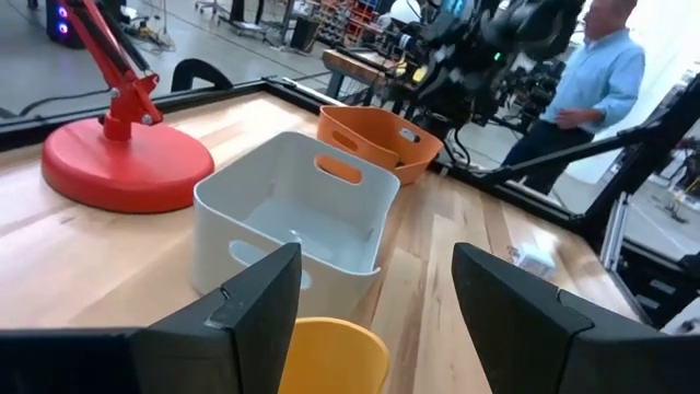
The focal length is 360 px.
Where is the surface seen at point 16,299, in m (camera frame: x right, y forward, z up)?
(-0.206, 0.215, -0.061)

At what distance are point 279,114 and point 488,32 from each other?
389 millimetres

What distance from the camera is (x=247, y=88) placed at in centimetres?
70.9

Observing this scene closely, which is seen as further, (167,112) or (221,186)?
(167,112)

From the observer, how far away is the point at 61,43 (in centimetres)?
307.5

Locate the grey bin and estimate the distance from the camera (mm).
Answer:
(295, 213), 403 mm

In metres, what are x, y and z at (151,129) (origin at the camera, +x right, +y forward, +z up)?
(-0.225, 0.394, 0.079)

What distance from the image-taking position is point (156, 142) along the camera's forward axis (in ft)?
1.235

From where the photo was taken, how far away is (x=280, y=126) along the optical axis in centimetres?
62.9

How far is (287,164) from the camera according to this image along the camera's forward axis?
0.402 m

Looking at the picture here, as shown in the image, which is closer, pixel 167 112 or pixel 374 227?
pixel 374 227

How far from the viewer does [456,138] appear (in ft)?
2.415

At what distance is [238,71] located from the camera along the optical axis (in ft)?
11.306

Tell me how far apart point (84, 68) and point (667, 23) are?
16.881 feet

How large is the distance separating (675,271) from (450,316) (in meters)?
0.635

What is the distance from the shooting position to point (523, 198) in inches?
28.65

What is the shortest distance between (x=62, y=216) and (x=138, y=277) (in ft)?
0.296

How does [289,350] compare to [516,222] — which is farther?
[516,222]
